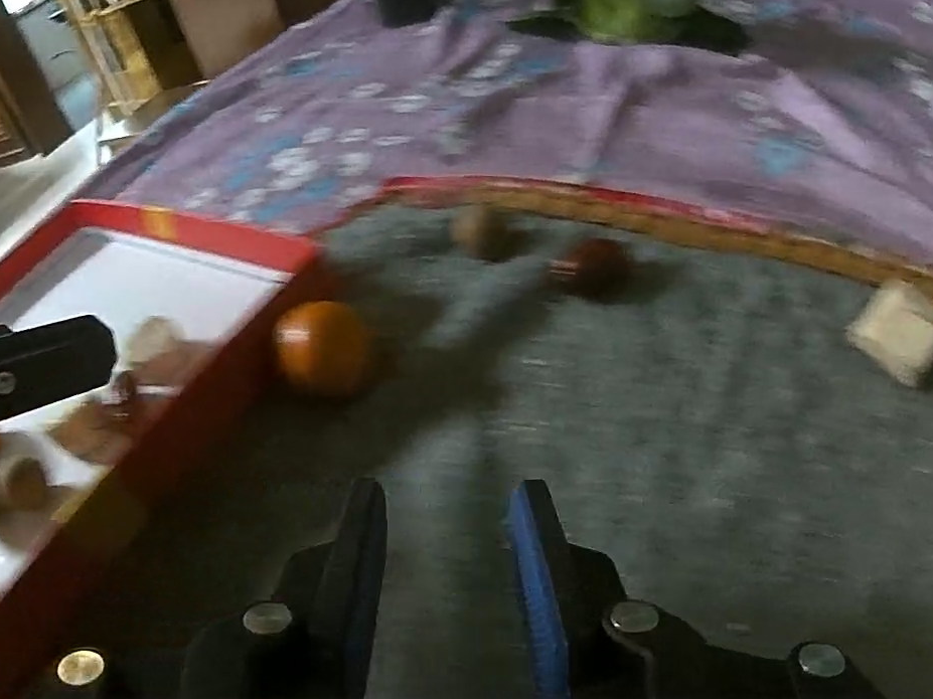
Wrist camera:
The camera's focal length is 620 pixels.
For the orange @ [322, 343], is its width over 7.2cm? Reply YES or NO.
NO
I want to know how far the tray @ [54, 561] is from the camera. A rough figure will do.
Around 16cm
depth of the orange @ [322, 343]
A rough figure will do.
Around 20cm
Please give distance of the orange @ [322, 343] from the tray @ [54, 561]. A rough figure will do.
Around 12cm
